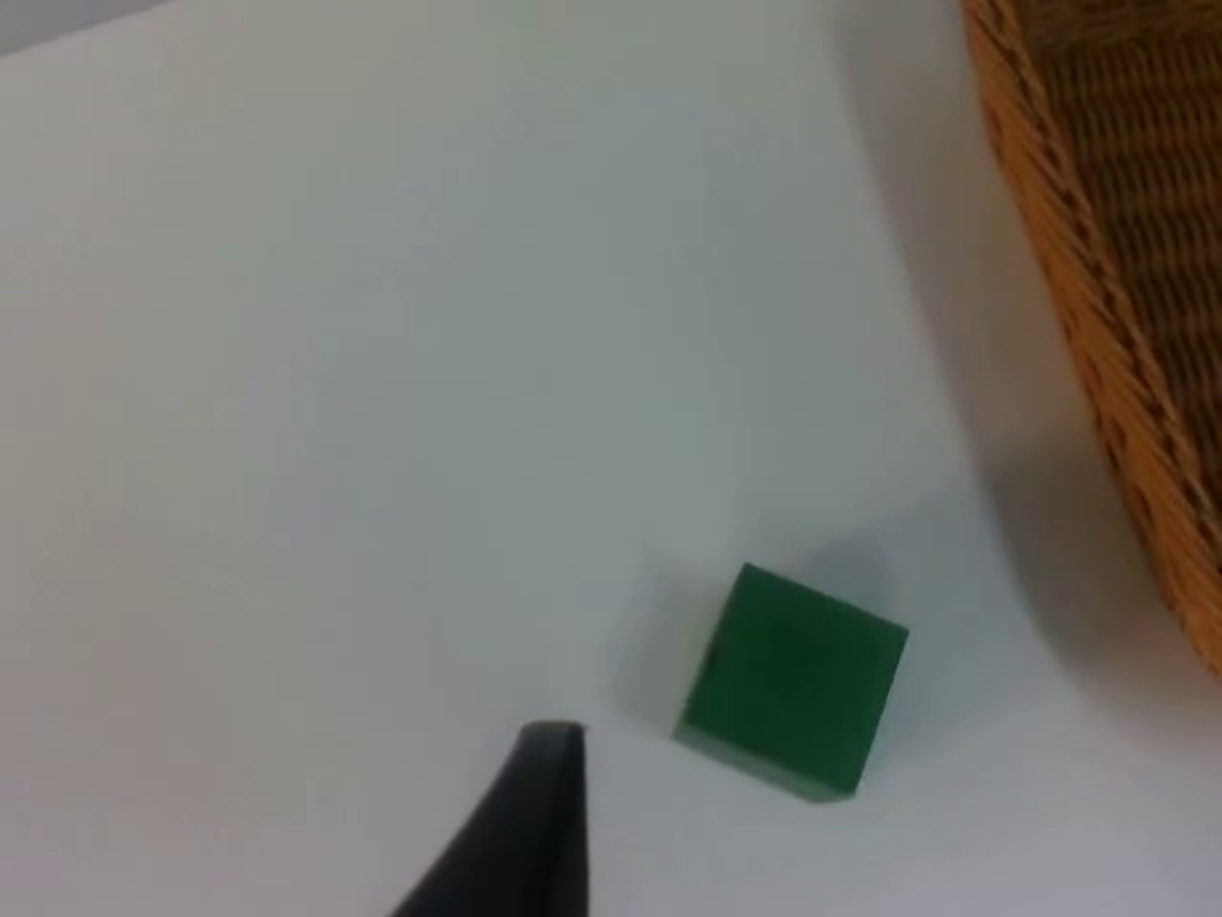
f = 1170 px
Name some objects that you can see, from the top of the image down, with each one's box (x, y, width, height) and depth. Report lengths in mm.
1. brown wicker basket: [964, 0, 258, 672]; 431 mm
2. green cube: [676, 565, 233, 235]; 318 mm

